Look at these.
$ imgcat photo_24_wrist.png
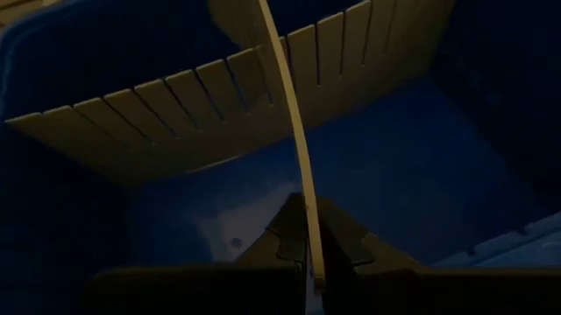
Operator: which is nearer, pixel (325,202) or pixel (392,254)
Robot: Pixel (392,254)
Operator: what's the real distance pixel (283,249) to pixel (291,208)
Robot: 2.7 cm
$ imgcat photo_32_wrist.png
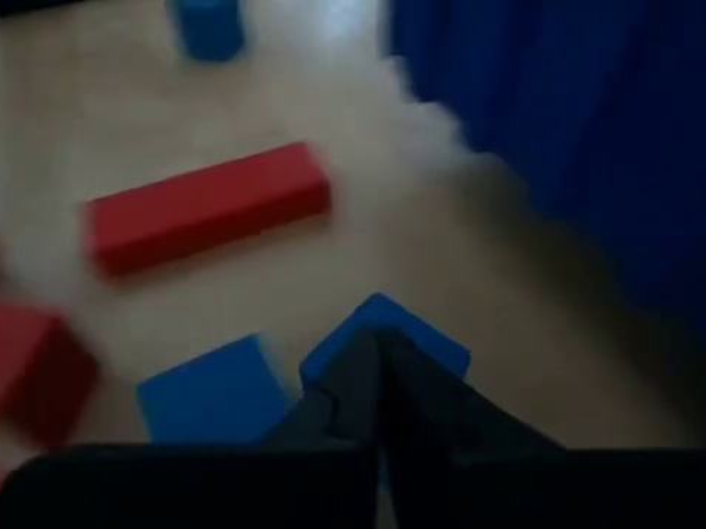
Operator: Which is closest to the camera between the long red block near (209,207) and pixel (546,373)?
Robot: Pixel (546,373)
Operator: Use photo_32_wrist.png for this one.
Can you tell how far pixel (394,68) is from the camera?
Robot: 24.2 cm
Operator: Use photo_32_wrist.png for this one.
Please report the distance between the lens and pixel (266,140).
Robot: 20.7 cm
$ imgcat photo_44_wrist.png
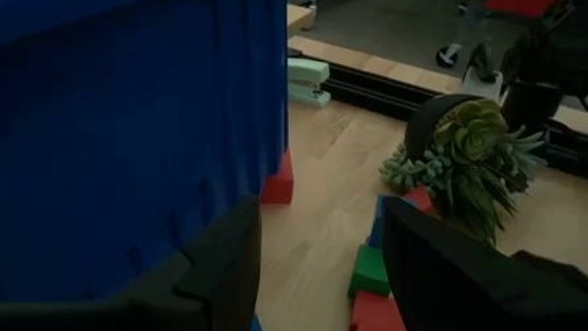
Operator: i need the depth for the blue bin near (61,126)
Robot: 15.6 cm
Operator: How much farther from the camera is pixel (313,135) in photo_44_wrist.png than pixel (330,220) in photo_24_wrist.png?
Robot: 43.3 cm
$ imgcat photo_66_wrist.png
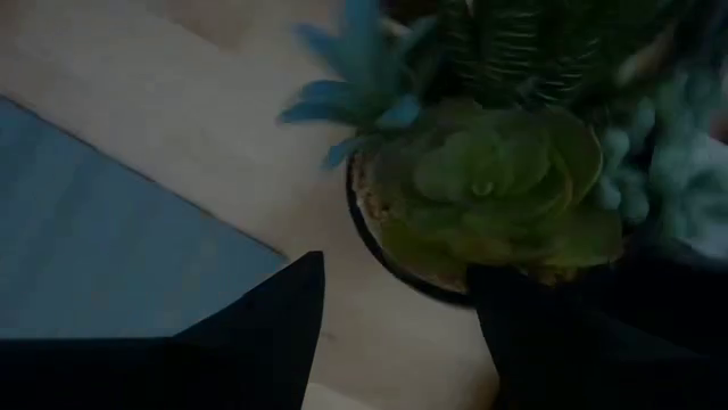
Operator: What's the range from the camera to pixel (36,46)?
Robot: 16.9 cm
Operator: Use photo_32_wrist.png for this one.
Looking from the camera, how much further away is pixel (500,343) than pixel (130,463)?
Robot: 10.8 cm
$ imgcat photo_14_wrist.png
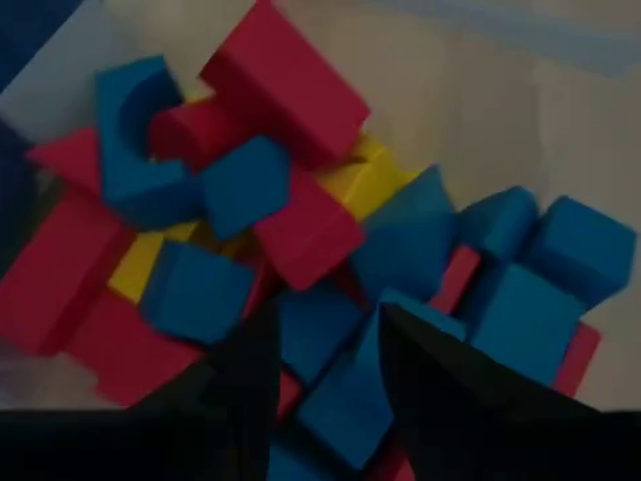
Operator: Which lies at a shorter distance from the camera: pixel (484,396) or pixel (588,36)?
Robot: Pixel (484,396)
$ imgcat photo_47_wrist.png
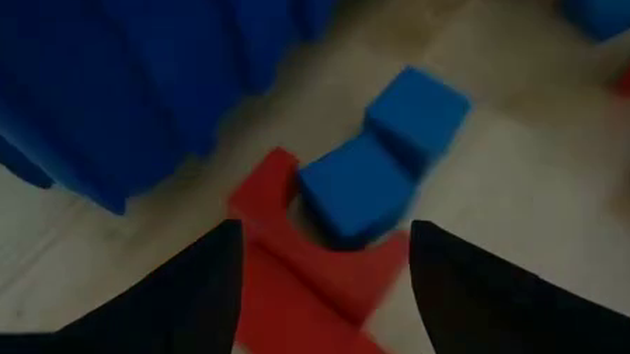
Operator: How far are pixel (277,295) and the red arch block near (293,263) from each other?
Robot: 1.3 cm
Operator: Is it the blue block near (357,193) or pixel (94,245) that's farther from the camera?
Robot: Pixel (94,245)
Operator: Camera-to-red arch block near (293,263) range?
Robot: 14.3 cm
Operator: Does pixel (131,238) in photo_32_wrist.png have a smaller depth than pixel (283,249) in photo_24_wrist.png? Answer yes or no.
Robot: No
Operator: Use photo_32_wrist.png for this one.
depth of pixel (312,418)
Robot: 6.5 cm
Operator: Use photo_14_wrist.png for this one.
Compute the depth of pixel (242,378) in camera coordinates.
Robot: 6.6 cm
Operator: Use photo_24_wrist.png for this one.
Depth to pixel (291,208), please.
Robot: 9.1 cm
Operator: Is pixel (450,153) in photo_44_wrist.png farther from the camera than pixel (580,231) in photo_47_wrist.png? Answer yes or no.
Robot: Yes
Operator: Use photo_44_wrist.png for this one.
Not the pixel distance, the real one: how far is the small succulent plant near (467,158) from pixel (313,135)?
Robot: 18.7 cm
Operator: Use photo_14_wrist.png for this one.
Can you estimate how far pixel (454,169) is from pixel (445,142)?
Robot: 1.6 cm
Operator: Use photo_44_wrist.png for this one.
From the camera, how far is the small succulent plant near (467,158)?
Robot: 38.9 cm
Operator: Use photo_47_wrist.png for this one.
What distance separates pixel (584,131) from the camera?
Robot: 19.6 cm
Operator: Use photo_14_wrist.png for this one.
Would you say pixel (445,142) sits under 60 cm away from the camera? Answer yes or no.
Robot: Yes
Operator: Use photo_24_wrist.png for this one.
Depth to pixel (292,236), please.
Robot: 7.1 cm
